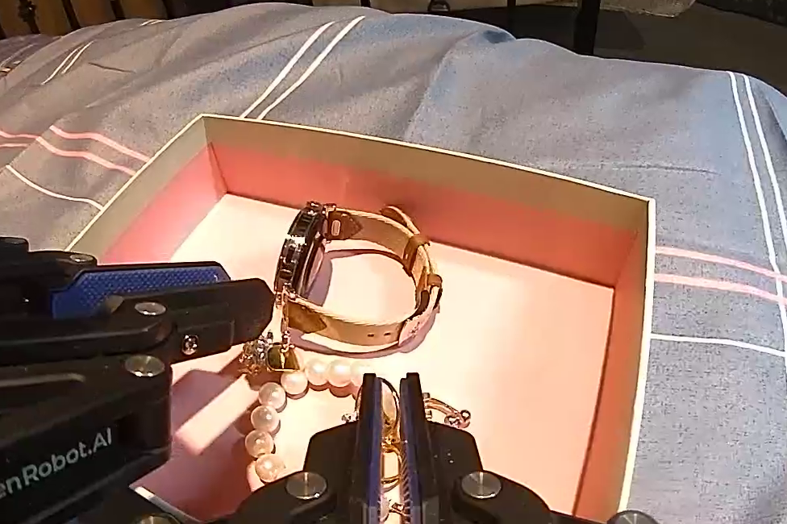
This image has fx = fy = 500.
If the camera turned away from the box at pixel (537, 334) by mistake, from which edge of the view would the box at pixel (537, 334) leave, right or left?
Right.
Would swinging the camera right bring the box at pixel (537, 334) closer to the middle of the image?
Yes.
